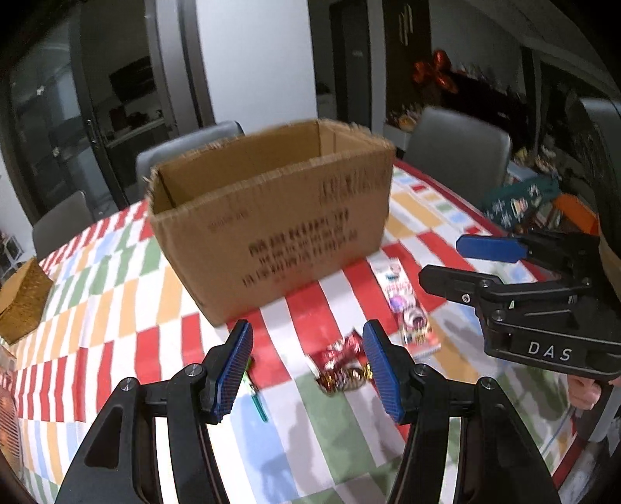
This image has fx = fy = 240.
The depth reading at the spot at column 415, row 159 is 0.756 metres.
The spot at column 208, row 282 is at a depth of 0.200 metres.
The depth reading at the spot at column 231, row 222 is 0.174 metres.
